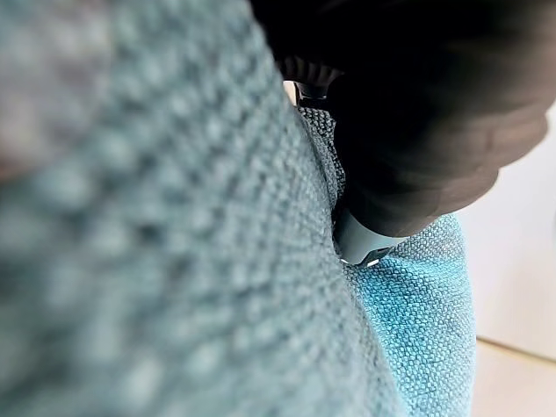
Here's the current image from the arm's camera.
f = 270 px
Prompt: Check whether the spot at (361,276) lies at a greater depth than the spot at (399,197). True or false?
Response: true

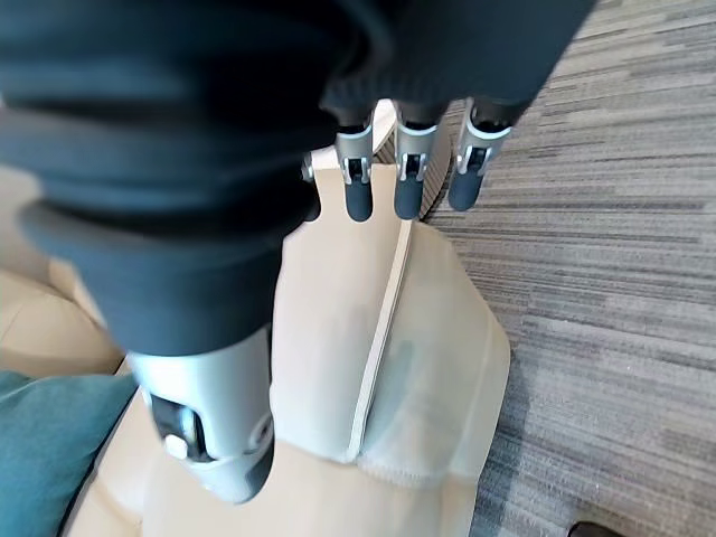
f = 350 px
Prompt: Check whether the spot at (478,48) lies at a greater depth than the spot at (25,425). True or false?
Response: false

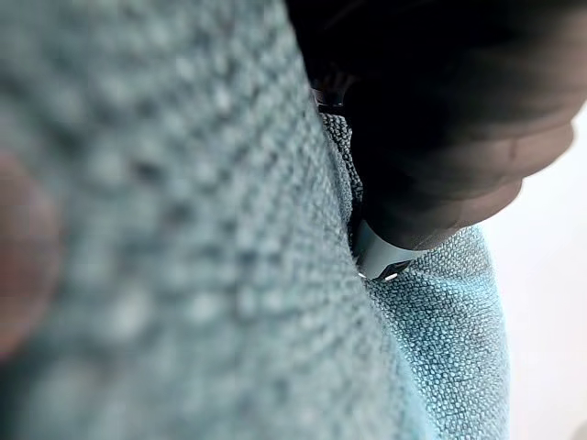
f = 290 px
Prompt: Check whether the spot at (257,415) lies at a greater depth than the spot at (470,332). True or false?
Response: false

